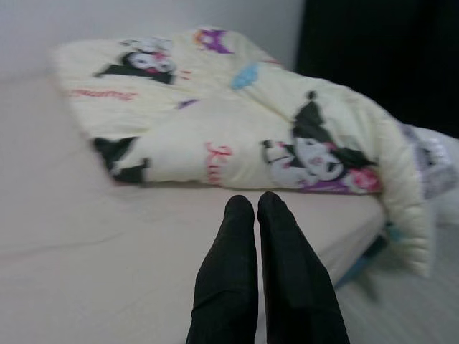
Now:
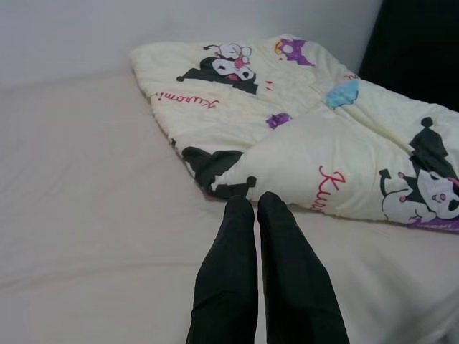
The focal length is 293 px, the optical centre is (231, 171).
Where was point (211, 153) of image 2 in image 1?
[117, 141]
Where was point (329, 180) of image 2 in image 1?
[217, 155]
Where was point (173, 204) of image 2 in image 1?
[81, 191]
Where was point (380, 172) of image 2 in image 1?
[263, 143]
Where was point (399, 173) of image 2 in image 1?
[278, 142]
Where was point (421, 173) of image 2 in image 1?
[298, 140]
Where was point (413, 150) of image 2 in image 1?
[296, 121]
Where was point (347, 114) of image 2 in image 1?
[246, 94]
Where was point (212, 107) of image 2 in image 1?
[126, 100]
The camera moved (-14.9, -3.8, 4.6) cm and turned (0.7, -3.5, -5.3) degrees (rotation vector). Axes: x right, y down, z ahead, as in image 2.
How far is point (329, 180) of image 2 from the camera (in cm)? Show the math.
Match in image 1: (217, 155)
Lens distortion: small
Without the rotation = (217, 155) rotated by (-0.7, 3.5, 5.3) degrees = (236, 158)
Shift in x = 236 - 329 = -93 px
Pixels from centre = 236 - 231 = 5 px
Depth = (focal length * move right - pixels from centre * move ahead) / shift = (293 * (-14.9) - 5 * 4.6) / (-93) = (-4365.7 - 23) / (-93) = -4388.7 / (-93) = 47.2 cm
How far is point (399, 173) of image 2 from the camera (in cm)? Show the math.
Match in image 1: (278, 142)
Lens distortion: small
Without the rotation = (278, 142) rotated by (-0.7, 3.5, 5.3) degrees = (299, 151)
Shift in x = 299 - 399 = -100 px
Pixels from centre = 299 - 231 = 68 px
Depth = (focal length * move right - pixels from centre * move ahead) / shift = (293 * (-14.9) - 68 * 4.6) / (-100) = (-4365.7 - 312.8) / (-100) = -4678.5 / (-100) = 46.8 cm
